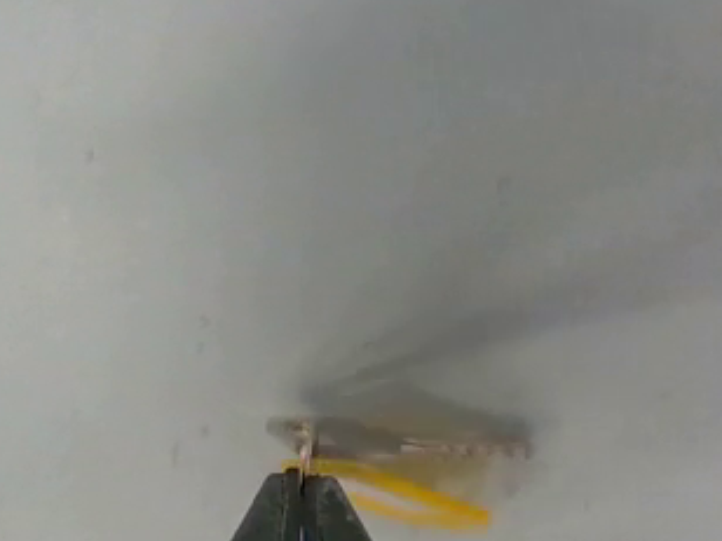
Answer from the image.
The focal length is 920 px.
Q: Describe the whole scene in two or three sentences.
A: A dark gripper at the bottom edge is closed on or near a small, thin item with a bright yellow loop or strip beside it. A blurry, narrow brownish-grey shape lies just above the yellow part. The rest of the view is a plain pale grey surface with soft shadows and a few faint marks.
Q: I'd like the distance from the camera to the yellow tag at (437,502). Roughly is fine. Reply in plain English.
A: The yellow tag at (437,502) sits 18 centimeters from the camera.
Q: distance between pixel (432,448) and pixel (146,403)? Roughly is fine. Reply in plain English.
A: A straight line from pixel (432,448) to pixel (146,403) would be 6 centimeters long.
Q: Order pixel (432,448) and pixel (78,22) by distance to the camera: which is closest? Reply in plain English.
A: Of pixel (78,22) and pixel (432,448), the one nearer the lens is pixel (78,22).
Q: how far the yellow tag at (437,502) from pixel (552,343)
Roughly is fine. Reply in plain English.
A: In the real scene, the yellow tag at (437,502) and pixel (552,343) are separated by 4 centimeters, point to point.
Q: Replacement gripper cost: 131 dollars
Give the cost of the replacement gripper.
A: The replacement gripper costs 131 dollars.
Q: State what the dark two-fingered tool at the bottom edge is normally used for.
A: Gripping and picking up objects.
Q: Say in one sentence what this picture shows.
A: It shows a gripper's dark jaws at a small, thin item with a yellow part, over a plain light grey surface.
